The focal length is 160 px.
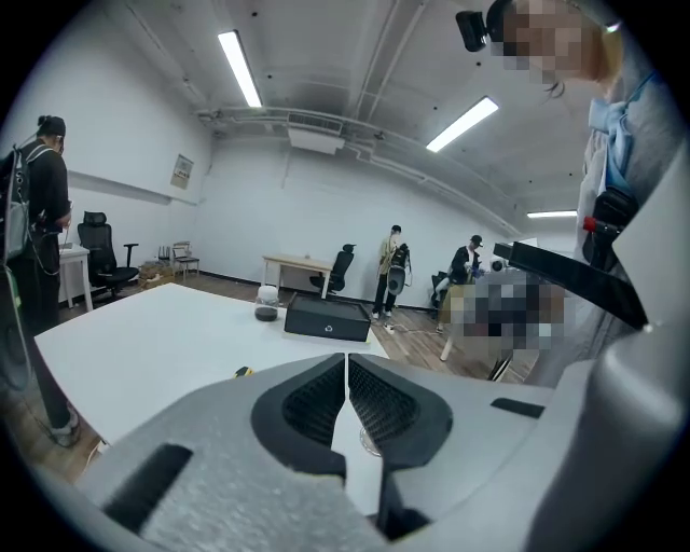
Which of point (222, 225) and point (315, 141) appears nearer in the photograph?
point (315, 141)

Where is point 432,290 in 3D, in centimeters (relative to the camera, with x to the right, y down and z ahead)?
(209.9, 37.8, 360.5)

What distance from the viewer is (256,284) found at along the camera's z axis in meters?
3.045

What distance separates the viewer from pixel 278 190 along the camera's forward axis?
2819mm

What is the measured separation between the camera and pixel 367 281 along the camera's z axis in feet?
11.031

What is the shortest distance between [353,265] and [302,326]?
286.6 centimetres

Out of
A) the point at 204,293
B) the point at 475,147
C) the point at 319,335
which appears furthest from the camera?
the point at 475,147

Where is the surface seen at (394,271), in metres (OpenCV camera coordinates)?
(0.808, -0.060, 2.614)

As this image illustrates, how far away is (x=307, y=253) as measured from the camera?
310.5 centimetres

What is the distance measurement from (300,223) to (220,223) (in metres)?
1.669

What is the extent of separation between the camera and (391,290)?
8.613 ft

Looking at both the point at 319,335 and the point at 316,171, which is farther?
the point at 316,171

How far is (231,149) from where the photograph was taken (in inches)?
97.73

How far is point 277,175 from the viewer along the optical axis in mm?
2758

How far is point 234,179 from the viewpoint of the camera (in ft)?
8.628

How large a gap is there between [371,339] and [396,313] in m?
2.878

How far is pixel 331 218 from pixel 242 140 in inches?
102.08

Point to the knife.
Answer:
(246,371)
